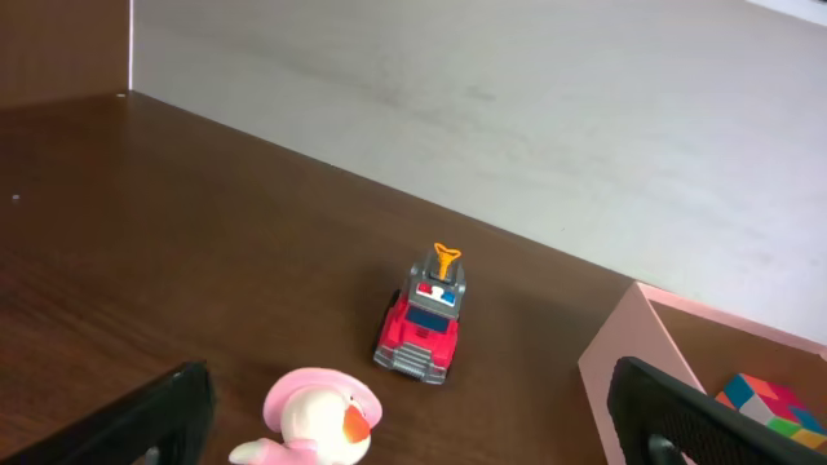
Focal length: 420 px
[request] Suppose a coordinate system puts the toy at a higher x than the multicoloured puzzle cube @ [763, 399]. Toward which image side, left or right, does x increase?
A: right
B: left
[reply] B
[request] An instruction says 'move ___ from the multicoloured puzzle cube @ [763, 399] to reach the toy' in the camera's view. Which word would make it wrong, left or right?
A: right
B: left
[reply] A
